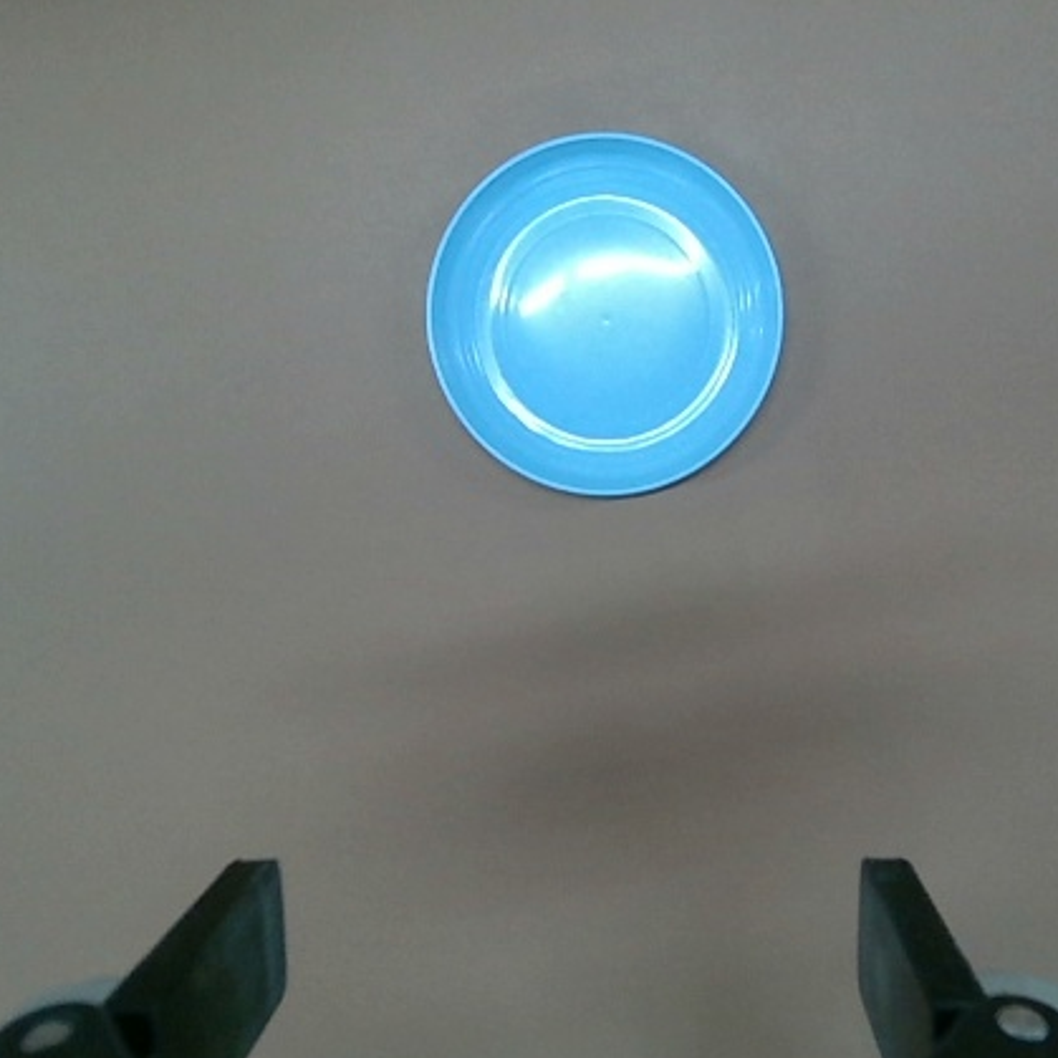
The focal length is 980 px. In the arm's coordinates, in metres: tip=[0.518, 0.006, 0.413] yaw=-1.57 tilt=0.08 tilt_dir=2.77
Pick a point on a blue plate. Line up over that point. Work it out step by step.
Blue plate: pixel (604, 291)
Going straight down, the gripper lands at: (639, 502)
Gap right in the image ≈ -0.018 m
Gap up in the image ≈ 0.121 m
Image right, in the arm's axes = (cos(yaw), sin(yaw)) = (cos(-1.57), sin(-1.57)) = (0.001, -1.000)
Image up, in the arm's axes = (-sin(yaw), cos(yaw)) = (1.000, 0.001)
Move = gap right × image right + gap up × image up = -0.018 × (0.001, -1.000) + 0.121 × (1.000, 0.001) = (0.121, 0.018) m
New position = tip + move = (0.518, 0.006) + (0.121, 0.018) = (0.639, 0.024) m
Distance to move = √(0.121² + 0.018²) = 0.122 m
Already lined up (within 0.02 m)? 0.122 ≥ 0.02, so no
